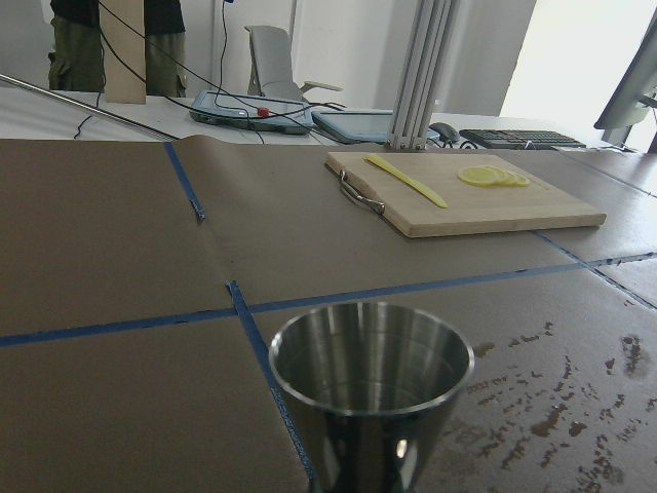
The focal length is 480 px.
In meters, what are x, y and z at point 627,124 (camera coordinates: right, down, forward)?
(0.800, -0.333, 1.273)

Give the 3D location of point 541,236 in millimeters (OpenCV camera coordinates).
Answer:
(265, -16, 595)

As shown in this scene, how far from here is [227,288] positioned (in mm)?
397

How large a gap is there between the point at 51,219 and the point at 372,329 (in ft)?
1.24

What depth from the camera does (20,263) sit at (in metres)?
0.38

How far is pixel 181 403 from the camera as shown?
28.7 centimetres

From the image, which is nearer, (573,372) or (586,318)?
(573,372)

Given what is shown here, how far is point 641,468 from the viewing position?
29.7cm

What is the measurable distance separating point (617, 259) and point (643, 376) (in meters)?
0.23

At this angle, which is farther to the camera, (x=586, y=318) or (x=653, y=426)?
(x=586, y=318)

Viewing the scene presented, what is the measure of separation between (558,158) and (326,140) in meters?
0.52

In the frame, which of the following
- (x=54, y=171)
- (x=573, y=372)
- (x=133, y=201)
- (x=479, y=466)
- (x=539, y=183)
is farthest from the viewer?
(x=539, y=183)

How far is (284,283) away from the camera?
415mm

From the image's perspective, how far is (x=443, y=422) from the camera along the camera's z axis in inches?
6.42

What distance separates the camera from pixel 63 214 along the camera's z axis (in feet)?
1.50

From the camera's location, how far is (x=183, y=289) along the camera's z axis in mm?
386

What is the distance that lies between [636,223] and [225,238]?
0.60 metres

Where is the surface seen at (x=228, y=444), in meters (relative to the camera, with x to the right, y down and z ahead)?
(-0.056, 0.109, 0.267)

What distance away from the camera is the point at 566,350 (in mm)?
394

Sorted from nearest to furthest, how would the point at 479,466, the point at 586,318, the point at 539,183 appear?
1. the point at 479,466
2. the point at 586,318
3. the point at 539,183

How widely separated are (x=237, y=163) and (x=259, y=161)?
0.113 ft

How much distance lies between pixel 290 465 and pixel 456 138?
1222mm

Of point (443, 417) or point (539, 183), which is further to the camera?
point (539, 183)
